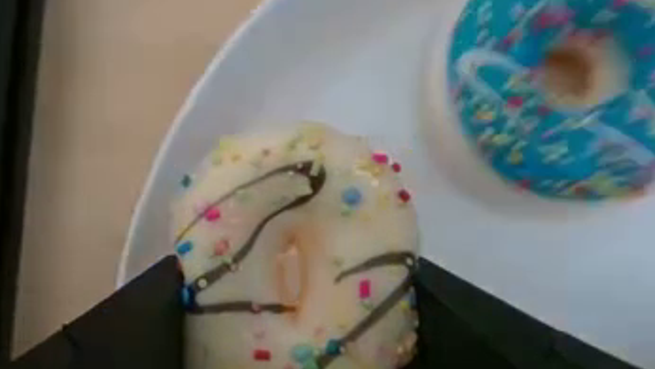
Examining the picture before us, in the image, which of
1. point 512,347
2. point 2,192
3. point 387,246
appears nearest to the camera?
point 512,347

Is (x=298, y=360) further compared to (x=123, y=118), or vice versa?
(x=123, y=118)

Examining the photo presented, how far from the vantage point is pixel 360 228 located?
0.311ft

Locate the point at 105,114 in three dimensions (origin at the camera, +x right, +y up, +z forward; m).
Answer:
(-0.048, 0.015, 0.126)

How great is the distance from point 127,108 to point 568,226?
8.7 cm

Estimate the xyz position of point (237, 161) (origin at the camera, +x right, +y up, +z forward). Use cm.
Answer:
(-1.4, 0.4, 9.5)

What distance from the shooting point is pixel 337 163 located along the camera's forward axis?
95 mm

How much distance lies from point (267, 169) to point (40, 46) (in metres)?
0.067

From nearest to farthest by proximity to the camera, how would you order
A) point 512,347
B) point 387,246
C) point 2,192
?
point 512,347 → point 387,246 → point 2,192

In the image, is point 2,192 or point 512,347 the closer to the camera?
point 512,347

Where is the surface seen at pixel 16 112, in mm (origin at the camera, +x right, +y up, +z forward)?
(-65, 15, 120)

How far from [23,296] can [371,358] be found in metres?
0.080

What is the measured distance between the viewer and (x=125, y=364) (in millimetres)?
65

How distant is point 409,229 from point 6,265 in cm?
8.3

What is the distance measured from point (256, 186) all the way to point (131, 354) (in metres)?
0.035

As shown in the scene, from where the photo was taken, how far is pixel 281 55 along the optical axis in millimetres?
108

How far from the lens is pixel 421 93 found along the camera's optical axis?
0.110 metres

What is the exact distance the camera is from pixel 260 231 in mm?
95

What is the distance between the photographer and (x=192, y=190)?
9.7 centimetres

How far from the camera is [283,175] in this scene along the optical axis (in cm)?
9.4

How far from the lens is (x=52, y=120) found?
0.126 metres

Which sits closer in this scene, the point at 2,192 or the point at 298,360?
the point at 298,360

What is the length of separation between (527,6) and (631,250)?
1.75 inches
